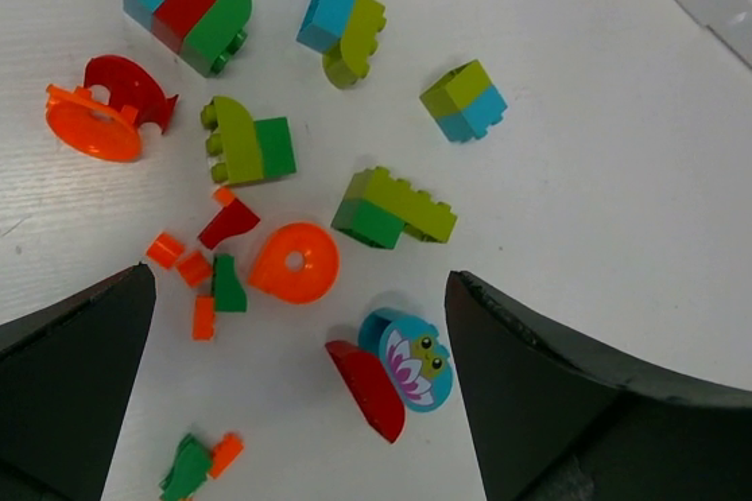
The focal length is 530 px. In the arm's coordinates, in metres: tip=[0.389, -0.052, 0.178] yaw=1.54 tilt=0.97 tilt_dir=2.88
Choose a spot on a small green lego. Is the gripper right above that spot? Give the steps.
Small green lego: at (229, 294)
Where the gripper would land: (222, 260)
Gap right in the picture ≈ 0.005 m
Gap up in the picture ≈ -0.019 m
Picture right, in the arm's axes = (cos(yaw), sin(yaw)) = (cos(1.54), sin(1.54)) = (0.031, 1.000)
Picture up, in the arm's axes = (-sin(yaw), cos(yaw)) = (-1.000, 0.031)
Move = gap right × picture right + gap up × picture up = 0.005 × (0.031, 1.000) + (-0.019) × (-1.000, 0.031) = (0.019, 0.004) m
Target = tip + move = (0.389, -0.052) + (0.019, 0.004) = (0.408, -0.048) m
Length of the move = √(0.019² + 0.004²) = 0.019 m
Lined up (within 0.02 m)? 0.019 < 0.02, so yes
